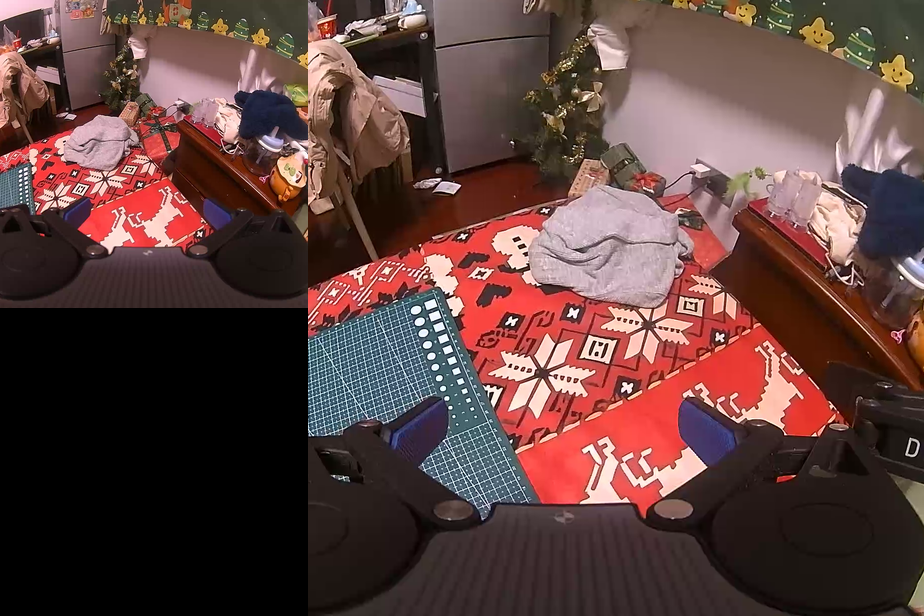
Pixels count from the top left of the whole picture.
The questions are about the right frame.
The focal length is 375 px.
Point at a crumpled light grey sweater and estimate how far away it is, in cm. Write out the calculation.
Pixel: (606, 254)
Edge pixels: (543, 225), (683, 266)
Size in the image = √((683 - 543)² + (266 - 225)²) = 146 px
True size ≈ 18.0 cm
Depth = focal length × true size / size in the image = 375 × 18.0 / 146 = 46.2 cm
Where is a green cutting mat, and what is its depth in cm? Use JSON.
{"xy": [366, 374], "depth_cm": 34.4}
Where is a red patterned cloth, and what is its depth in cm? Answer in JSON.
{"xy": [616, 360], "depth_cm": 37.2}
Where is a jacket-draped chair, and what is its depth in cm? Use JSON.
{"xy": [315, 134], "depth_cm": 68.9}
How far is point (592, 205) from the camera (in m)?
0.46
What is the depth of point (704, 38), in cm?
79.5
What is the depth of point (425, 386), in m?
0.34
